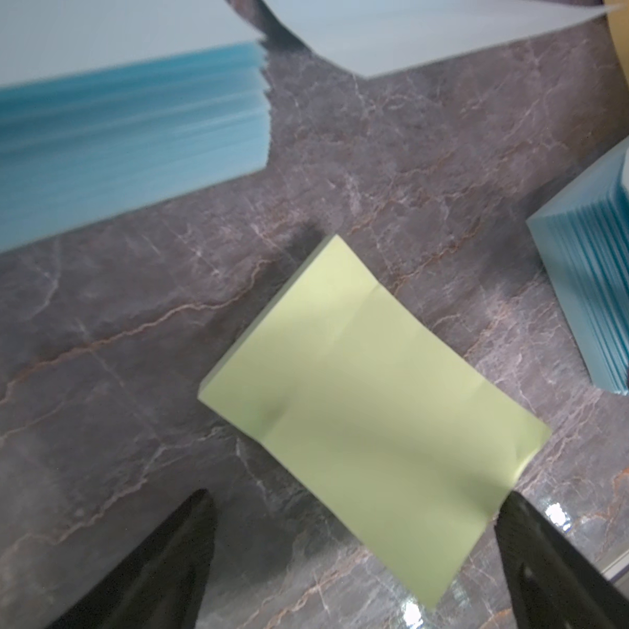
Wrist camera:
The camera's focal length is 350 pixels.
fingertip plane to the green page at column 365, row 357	0.015 m
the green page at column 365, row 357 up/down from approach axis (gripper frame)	up 0.036 m
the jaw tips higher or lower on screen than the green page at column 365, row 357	lower
